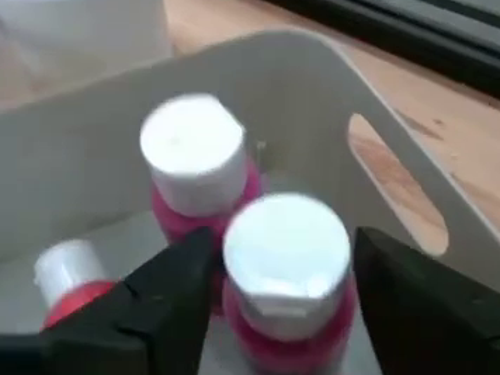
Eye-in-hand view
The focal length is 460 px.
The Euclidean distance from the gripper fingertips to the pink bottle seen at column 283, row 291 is 0.8 inches.
